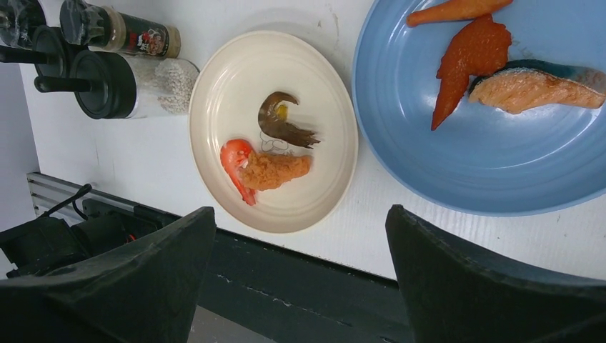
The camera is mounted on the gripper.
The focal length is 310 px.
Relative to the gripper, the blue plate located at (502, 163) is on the right.
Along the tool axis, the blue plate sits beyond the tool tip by 7.1 centimeters.
